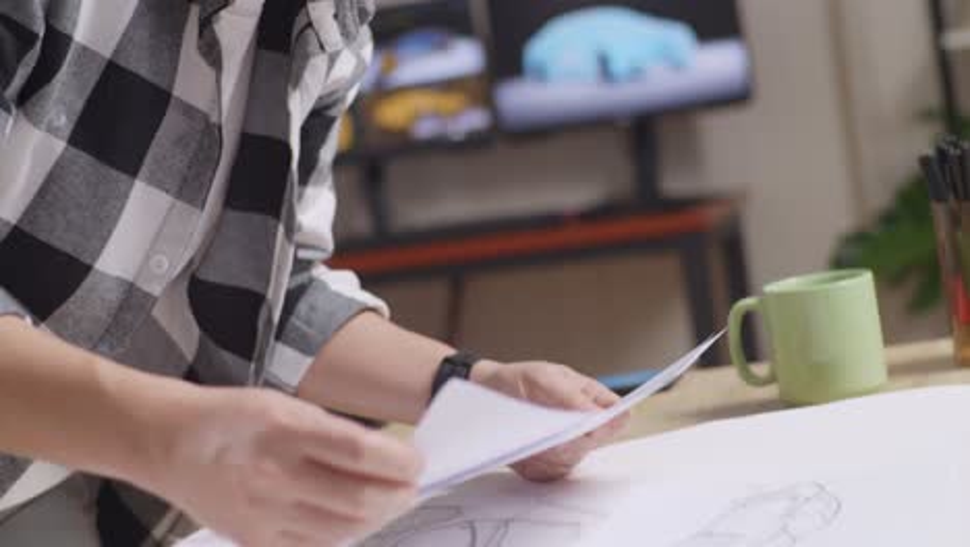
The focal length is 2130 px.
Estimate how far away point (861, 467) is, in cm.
159.6
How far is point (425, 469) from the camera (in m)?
1.357
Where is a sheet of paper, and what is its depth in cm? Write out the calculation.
Location: (510, 427)
Endpoints: (421, 452), (720, 336)
Span in the image = sqrt((720 - 421)^2 + (452 - 336)^2) = 321 px
Real span ≈ 20.8 cm
Distance = focal length * real span / span in the image = 2130 * 20.8 / 321 = 138.0 cm
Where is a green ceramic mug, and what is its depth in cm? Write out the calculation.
Location: (817, 336)
Endpoints: (730, 340), (881, 334)
Span in the image = sqrt((881 - 730)^2 + (340 - 334)^2) = 151 px
Real span ≈ 13.2 cm
Distance = focal length * real span / span in the image = 2130 * 13.2 / 151 = 186.2 cm
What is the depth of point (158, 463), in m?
1.391
